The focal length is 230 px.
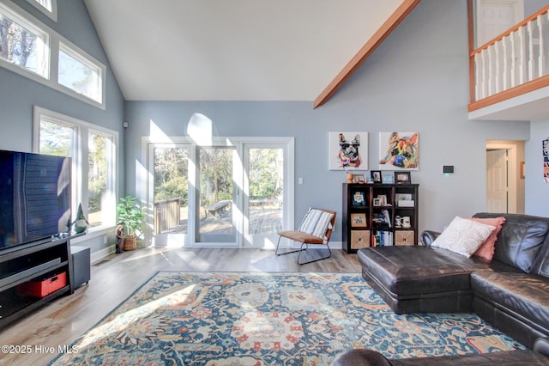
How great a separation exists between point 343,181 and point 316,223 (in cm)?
102

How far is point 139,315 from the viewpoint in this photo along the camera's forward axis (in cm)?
214

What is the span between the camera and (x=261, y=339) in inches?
72.0

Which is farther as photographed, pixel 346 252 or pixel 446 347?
pixel 346 252

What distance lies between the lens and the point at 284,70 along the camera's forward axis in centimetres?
396

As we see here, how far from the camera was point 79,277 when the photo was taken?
8.86ft

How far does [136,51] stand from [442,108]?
5.48 meters

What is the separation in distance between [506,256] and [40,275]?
466 centimetres

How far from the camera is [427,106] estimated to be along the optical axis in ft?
14.1

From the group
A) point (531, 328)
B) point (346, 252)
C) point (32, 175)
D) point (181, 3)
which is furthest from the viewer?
point (346, 252)

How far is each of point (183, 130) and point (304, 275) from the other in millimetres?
3337

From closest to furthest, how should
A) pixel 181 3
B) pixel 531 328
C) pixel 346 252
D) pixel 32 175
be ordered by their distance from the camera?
1. pixel 531 328
2. pixel 32 175
3. pixel 181 3
4. pixel 346 252

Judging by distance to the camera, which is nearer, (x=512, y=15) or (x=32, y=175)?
(x=32, y=175)

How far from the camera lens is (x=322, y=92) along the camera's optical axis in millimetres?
4098

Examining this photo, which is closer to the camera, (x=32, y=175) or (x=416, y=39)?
(x=32, y=175)

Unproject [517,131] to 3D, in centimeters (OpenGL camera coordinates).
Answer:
(451, 96, -427)

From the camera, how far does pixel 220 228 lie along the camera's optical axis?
14.5ft

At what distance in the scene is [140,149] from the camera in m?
4.36

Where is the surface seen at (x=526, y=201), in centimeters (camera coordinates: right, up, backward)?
(474, -35, -432)

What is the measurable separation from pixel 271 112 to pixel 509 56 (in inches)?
154

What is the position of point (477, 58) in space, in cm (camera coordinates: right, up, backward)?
(366, 223, -414)

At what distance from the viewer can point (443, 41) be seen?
167 inches

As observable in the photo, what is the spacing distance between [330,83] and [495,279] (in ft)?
10.5
